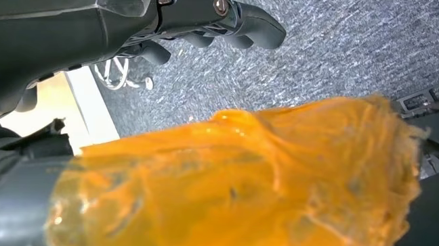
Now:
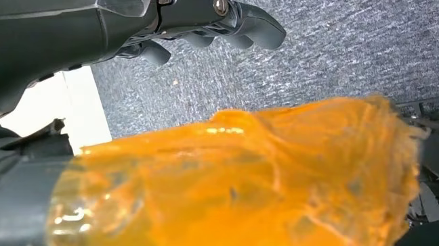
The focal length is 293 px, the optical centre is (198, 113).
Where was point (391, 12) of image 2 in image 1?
[378, 10]
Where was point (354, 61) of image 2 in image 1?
[355, 63]
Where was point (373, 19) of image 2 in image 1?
[363, 20]
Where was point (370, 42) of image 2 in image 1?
[365, 42]
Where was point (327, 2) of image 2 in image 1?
[316, 14]
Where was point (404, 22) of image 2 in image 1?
[393, 17]
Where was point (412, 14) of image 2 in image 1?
[399, 8]
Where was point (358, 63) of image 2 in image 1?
[359, 64]
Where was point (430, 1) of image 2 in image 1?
out of view
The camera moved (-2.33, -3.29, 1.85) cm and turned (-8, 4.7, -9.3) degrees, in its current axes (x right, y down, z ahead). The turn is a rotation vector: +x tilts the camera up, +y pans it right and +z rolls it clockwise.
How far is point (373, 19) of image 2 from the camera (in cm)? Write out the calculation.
Match in image 1: (363, 20)
Lens distortion: small
Without the rotation = (363, 20) rotated by (8, -4.7, 9.3) degrees = (356, 5)
Shift in x = 356 - 373 = -17 px
Pixels from centre = 356 - 198 = 158 px
Depth = (focal length · move right - pixels from centre · move ahead) / shift = (293 · (-2.33) - 158 · 1.85) / (-17) = (-682.69 - 292.3) / (-17) = -974.99 / (-17) = 57.4 cm
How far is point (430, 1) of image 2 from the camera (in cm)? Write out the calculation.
Match in image 1: out of view, so can't triangulate
Depth by eye ≈ 51.2 cm
